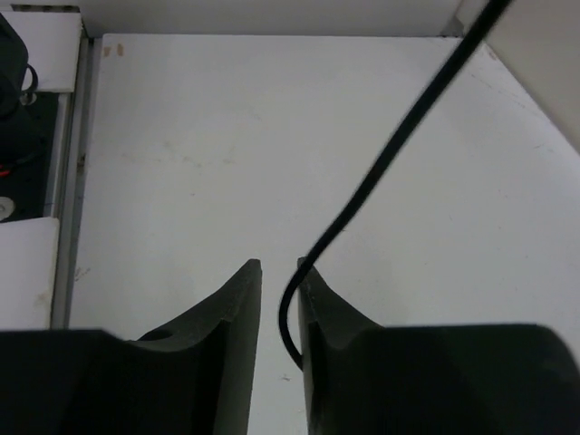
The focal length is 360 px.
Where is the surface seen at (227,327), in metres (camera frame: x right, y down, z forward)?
(-0.014, 0.024, 0.080)

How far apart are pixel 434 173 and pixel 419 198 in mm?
54

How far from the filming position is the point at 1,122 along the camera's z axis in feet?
1.10

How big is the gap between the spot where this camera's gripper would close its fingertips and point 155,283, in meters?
0.23

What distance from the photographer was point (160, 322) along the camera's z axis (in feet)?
1.06

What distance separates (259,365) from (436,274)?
0.21 metres

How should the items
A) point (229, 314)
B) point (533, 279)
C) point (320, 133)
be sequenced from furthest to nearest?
point (320, 133) → point (533, 279) → point (229, 314)

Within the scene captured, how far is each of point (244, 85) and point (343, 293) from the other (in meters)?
0.34

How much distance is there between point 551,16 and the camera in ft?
1.87

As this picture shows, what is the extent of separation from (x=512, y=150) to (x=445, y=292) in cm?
28.3

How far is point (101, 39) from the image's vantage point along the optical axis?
552 mm

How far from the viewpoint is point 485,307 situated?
0.38 m

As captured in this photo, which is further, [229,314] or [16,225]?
[16,225]

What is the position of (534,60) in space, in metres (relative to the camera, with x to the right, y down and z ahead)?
(0.414, -0.273, 0.605)

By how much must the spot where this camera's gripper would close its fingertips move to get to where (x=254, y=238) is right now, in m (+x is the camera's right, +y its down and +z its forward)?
(-0.035, 0.001, 0.236)

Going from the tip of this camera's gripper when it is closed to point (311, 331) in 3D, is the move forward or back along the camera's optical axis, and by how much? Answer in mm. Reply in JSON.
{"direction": "back", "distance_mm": 73}

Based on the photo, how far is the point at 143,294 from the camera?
335 mm

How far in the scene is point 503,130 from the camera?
549 millimetres

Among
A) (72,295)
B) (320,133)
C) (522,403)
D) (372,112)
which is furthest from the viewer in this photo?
(372,112)

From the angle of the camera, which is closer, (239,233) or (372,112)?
(239,233)

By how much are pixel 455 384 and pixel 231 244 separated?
35.6 centimetres

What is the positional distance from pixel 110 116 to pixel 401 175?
15.07 inches

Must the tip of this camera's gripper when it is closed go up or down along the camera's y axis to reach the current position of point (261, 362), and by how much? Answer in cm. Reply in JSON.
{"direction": "down", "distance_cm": 10.7}

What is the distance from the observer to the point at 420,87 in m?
0.58

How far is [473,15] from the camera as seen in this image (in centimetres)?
72.5

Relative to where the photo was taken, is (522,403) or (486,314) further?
(486,314)

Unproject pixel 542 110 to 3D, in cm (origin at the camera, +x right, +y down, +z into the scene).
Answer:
(42.3, -18.5, 59.7)
